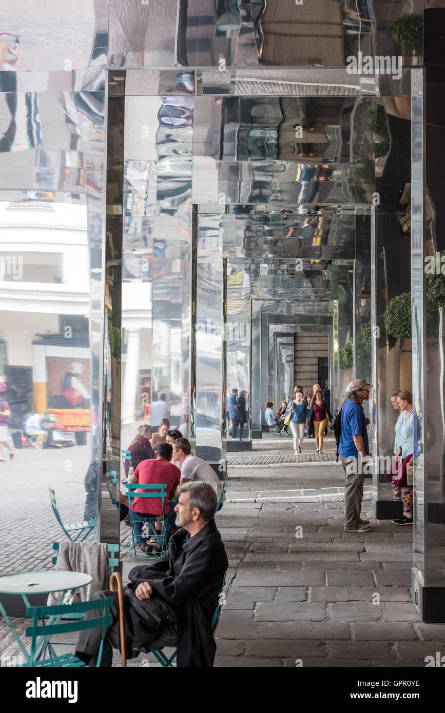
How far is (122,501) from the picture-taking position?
23.5 feet

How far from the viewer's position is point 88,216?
512cm

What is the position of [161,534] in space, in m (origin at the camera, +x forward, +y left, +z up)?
(6.56, 0.53, -1.57)

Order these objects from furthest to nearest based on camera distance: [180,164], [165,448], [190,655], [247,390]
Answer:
[247,390]
[180,164]
[165,448]
[190,655]

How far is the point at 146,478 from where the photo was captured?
6594 millimetres

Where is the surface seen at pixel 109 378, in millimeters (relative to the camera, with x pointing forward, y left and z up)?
(4957, 754, -148)

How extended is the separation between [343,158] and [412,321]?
344 cm

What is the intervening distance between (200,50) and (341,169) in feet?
12.7

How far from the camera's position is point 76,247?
527cm

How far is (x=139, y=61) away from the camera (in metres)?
4.86

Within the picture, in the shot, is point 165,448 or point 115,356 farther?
point 165,448

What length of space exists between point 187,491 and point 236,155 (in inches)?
199

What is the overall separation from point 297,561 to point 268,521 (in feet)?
6.79

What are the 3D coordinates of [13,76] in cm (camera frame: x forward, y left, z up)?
(512, 144, 193)

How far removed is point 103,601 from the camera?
10.1 ft

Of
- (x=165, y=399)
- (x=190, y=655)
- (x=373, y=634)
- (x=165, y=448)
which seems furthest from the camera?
(x=165, y=399)

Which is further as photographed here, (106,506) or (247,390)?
(247,390)

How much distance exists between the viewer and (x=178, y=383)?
10898 mm

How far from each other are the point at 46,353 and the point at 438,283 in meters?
2.67

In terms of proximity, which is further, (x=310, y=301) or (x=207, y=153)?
(x=310, y=301)

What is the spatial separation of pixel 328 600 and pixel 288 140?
4521mm

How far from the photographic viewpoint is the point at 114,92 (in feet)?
16.3

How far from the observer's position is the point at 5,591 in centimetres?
333
